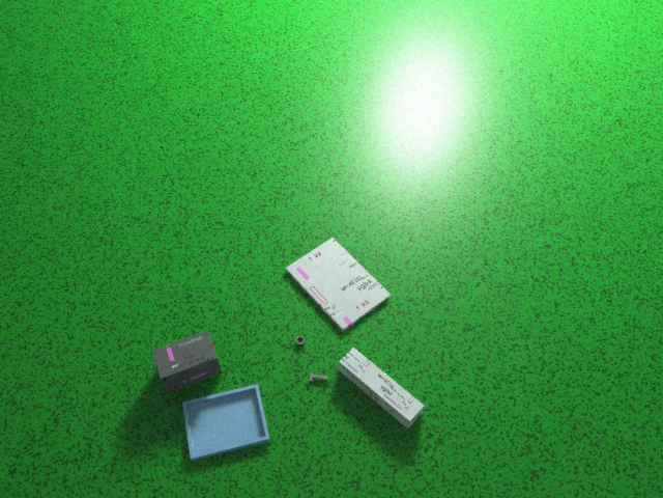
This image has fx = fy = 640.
what's the real distance the book near (338, 283) to the point at (184, 369)
(Unit: m) A rough figure will do. Format: JSON -> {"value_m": 0.4}
Tell me the distance between the point at (63, 435) and the tray near (225, 422). (Unit: m) A rough figure will do. Format: JSON -> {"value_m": 0.3}
I want the one farther from the camera, the book near (338, 283) or the point at (63, 435). Format: JSON -> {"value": "book near (338, 283)"}
what depth is the tray near (225, 422) at
(Unit: m) A rough figure will do. Format: JSON -> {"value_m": 1.3}
Report the depth value at the box near (186, 362). (Unit: m) A rough figure will do. Format: JSON -> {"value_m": 1.3}
How far away does the point at (154, 408) sit from the point where this was shot? (Unit: m) A rough figure will do. Format: JSON -> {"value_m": 1.3}
Tell which is farther away: the point at (483, 339) or the point at (552, 148). Format: JSON -> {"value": "point at (552, 148)"}
